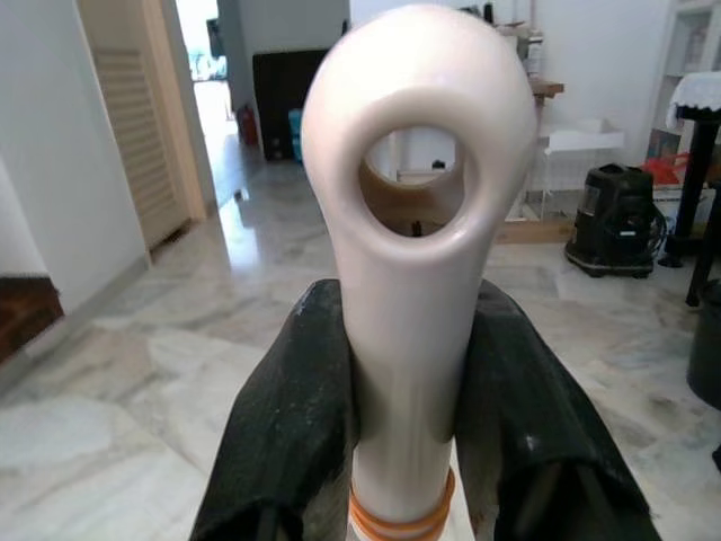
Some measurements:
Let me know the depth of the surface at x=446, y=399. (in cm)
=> 7.6 cm
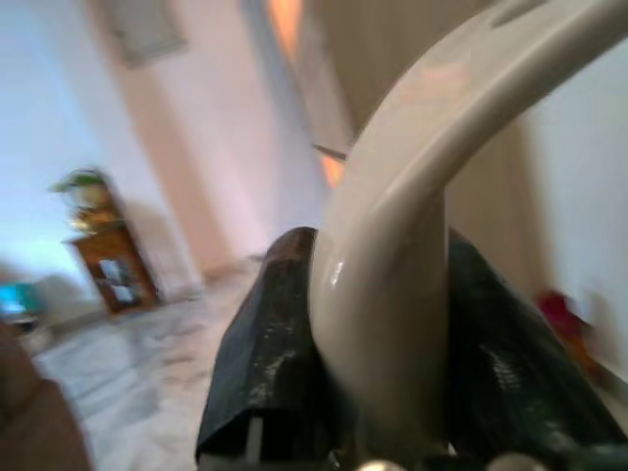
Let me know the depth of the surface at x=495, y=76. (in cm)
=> 7.9 cm
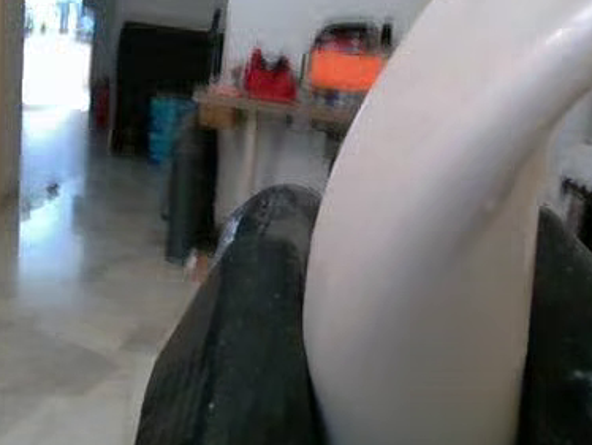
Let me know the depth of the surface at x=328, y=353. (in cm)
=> 6.7 cm
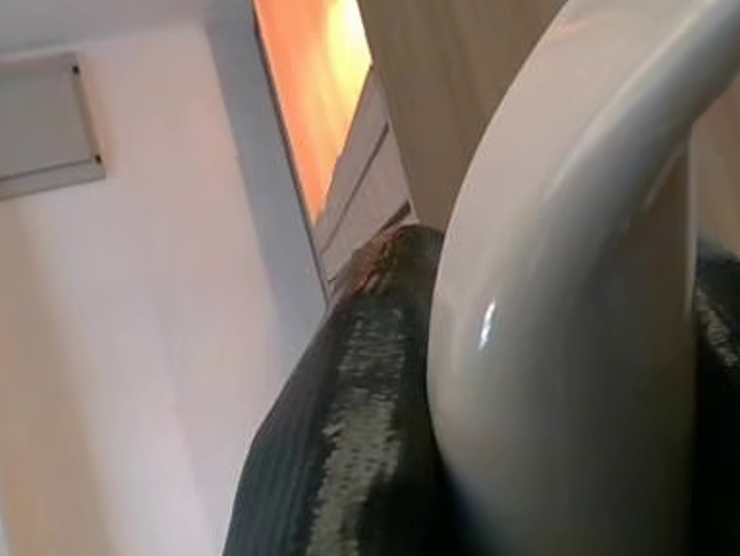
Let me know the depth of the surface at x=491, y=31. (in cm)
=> 84.2 cm
